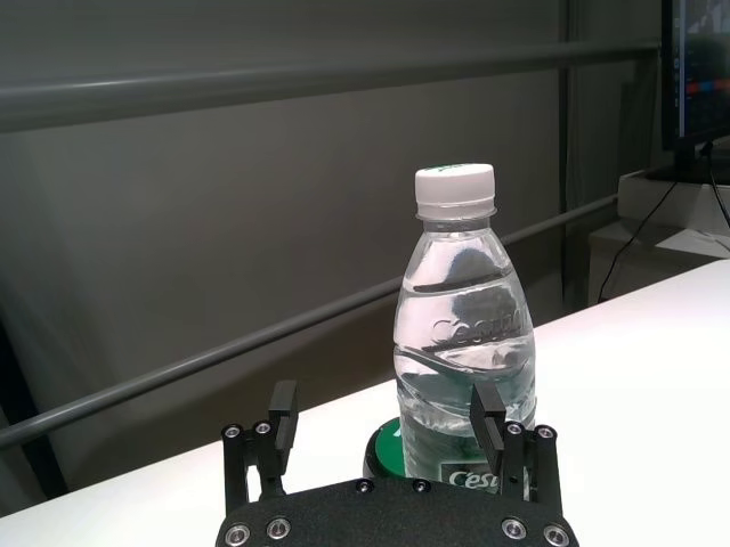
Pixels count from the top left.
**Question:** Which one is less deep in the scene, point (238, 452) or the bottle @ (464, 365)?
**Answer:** Comparing how far point (238, 452) and the bottle @ (464, 365) are from the camera, the nearer is point (238, 452).

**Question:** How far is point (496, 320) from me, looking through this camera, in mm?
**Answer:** From the viewpoint of this photo, point (496, 320) is 172 mm away.

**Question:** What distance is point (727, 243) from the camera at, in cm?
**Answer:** From the viewpoint of this photo, point (727, 243) is 87 cm away.

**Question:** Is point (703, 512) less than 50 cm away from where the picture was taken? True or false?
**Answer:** true

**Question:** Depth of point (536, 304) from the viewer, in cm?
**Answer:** Point (536, 304) has a depth from the camera of 137 cm.

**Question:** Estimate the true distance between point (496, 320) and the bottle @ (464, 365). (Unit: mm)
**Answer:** In the real scene, point (496, 320) and the bottle @ (464, 365) are separated by 21 mm, point to point.

